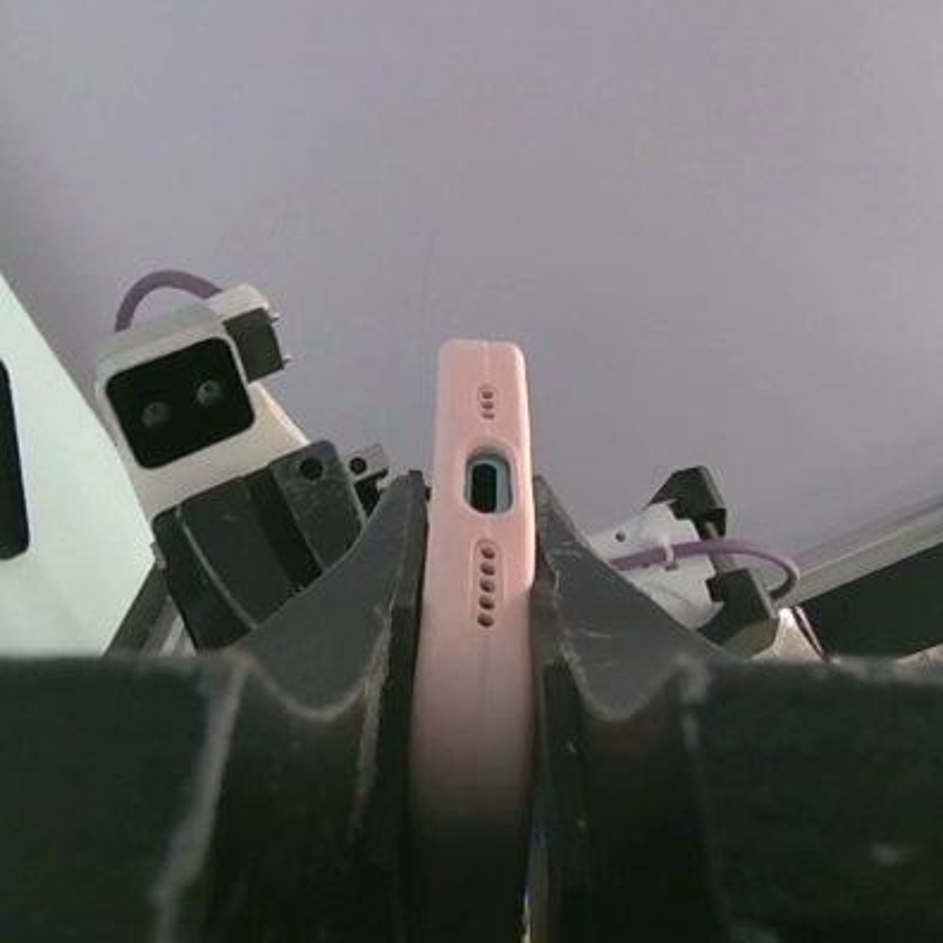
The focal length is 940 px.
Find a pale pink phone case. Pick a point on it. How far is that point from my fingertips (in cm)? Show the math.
Where the fingertips would meet: pixel (474, 488), depth ≈ 14.9 cm
Pale pink phone case: pixel (469, 746), depth ≈ 8.5 cm
Ahead = object depth - fingertip depth = 8.5 - 14.9 = -6.4 cm
Right of the fingertips ≈ 0.0 cm
Down from the fingertips ≈ 1.6 cm
Total distance = √(ahead² + right² + down²) = √((-6.4)² + 0.0² + 1.6²) = 6.6 cm
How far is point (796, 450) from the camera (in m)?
0.884
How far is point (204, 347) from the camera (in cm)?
29.8
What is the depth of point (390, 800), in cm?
7.7
